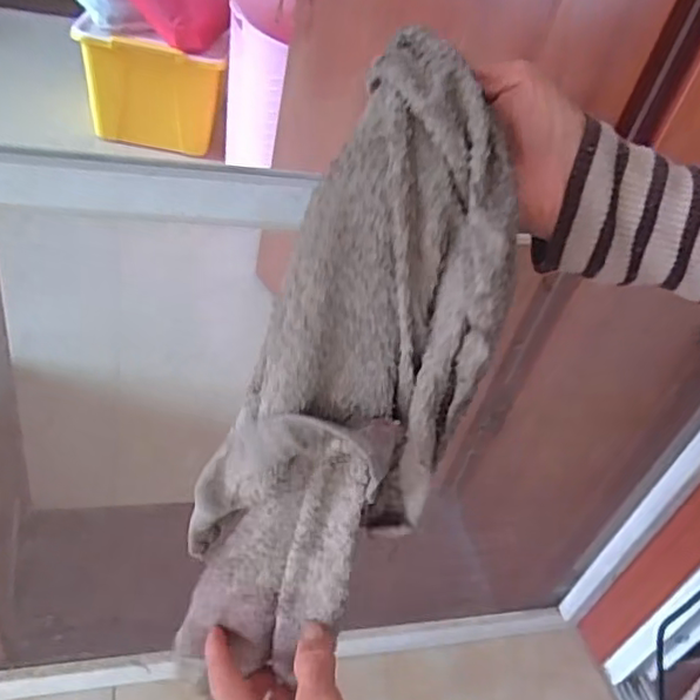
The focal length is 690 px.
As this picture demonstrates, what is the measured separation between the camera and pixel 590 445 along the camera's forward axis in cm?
93.4

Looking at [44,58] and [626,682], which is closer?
[626,682]

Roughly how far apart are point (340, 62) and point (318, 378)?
4.562 feet

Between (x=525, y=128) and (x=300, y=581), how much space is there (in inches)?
10.25

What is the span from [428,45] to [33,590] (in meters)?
0.851

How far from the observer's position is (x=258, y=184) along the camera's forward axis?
49.6 cm

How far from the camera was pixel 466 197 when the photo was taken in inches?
11.29

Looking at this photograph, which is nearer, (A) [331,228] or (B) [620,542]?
(A) [331,228]

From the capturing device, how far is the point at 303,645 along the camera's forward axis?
359 millimetres

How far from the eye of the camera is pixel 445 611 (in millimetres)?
1122

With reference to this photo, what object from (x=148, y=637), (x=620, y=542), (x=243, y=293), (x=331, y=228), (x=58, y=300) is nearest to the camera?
(x=331, y=228)

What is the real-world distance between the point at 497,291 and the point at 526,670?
1.063 meters

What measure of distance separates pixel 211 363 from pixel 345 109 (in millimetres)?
737

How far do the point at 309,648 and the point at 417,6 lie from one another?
137.1 centimetres

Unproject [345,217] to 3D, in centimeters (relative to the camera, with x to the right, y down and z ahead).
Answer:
(-0.2, -5.5, 28.8)

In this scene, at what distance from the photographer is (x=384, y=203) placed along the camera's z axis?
11.24 inches

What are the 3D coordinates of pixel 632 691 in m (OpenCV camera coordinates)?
(0.461, 0.557, 1.123)

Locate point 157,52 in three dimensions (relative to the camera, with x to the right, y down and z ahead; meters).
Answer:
(-0.504, -0.782, 1.805)

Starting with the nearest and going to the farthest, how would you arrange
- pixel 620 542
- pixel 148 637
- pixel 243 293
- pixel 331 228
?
pixel 331 228 → pixel 148 637 → pixel 620 542 → pixel 243 293

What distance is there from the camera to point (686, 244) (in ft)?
1.089

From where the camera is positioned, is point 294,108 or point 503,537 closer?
point 503,537

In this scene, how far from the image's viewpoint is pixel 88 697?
96.9 cm

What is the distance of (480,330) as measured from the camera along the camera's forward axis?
26.9 centimetres
